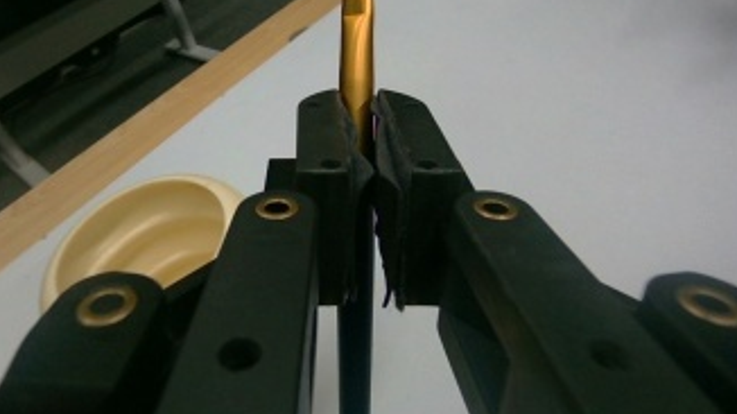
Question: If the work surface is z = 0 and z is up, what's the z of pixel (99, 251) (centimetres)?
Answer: 7.6 cm

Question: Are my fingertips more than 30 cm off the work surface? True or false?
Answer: false

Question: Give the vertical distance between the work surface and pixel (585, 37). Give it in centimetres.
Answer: 0.0 cm

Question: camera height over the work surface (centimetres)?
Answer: 25.2 cm

